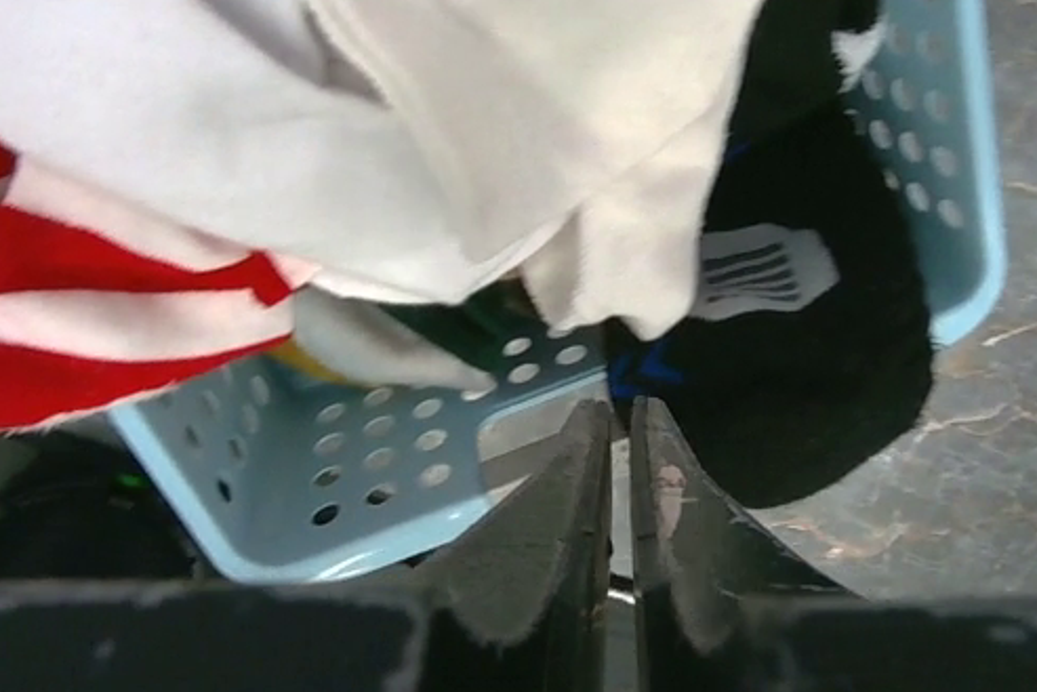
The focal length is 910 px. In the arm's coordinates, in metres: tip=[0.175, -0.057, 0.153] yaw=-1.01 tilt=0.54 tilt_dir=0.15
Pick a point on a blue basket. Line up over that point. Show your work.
Blue basket: pixel (932, 53)
Where the gripper would land: (552, 282)
Error right in the picture ≈ 0.095 m
Error up in the picture ≈ 0.048 m
Picture right, in the arm's axes = (cos(yaw), sin(yaw)) = (cos(-1.01), sin(-1.01)) = (0.532, -0.847)
Picture up, in the arm's axes = (-sin(yaw), cos(yaw)) = (0.847, 0.532)
Move = error right × picture right + error up × picture up = 0.095 × (0.532, -0.847) + 0.048 × (0.847, 0.532) = (0.091, -0.055) m
Target = tip + move = (0.175, -0.057) + (0.091, -0.055) = (0.266, -0.112) m
Distance to move = √(0.091² + (-0.055)²) = 0.106 m
Lined up before the move (within 0.02 m)? 0.106 ≥ 0.02, so no
